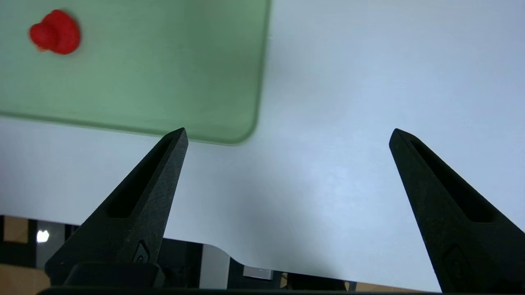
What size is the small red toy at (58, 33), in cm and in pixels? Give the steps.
True span ≈ 5.1 cm
Opposite edges: (38, 49), (75, 21)
Span in the image = √((75 - 38)² + (49 - 21)²) = 46 px
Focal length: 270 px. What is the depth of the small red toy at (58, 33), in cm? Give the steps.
Distance from the camera = focal length · true span / span in the image = 270 · 5.1 / 46 = 29.9 cm
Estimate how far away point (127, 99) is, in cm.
34.3
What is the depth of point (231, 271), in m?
0.371
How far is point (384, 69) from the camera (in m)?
0.323
